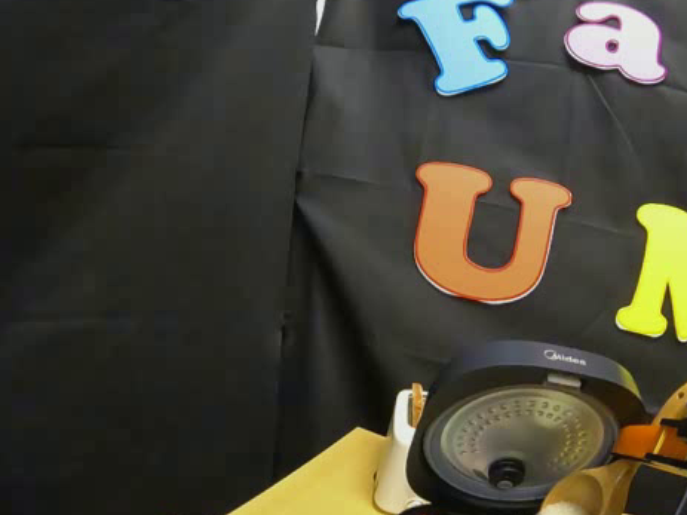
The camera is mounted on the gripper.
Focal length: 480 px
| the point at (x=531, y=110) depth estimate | 90 centimetres. |
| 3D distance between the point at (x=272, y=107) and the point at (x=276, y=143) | 9 centimetres. |
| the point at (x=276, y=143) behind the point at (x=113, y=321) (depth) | 22 centimetres. |
